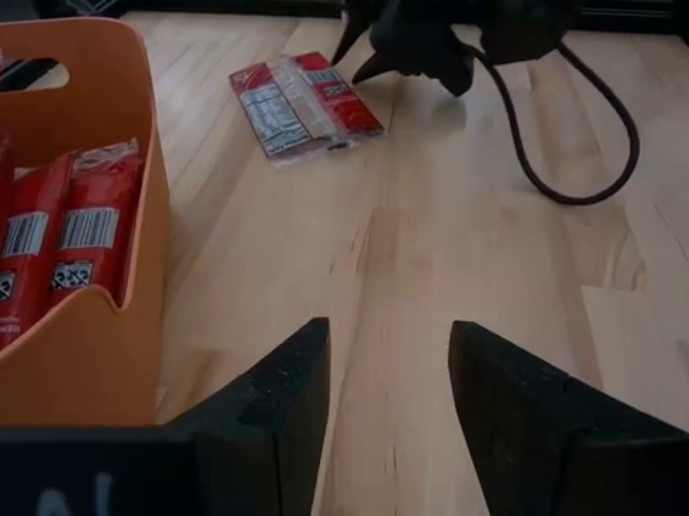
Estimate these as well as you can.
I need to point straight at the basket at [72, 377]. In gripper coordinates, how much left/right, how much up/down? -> Left by 0.112 meters, down by 0.040 meters.
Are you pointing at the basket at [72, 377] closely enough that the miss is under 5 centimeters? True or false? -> False.
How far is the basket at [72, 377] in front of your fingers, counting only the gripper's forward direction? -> 0.045 meters.
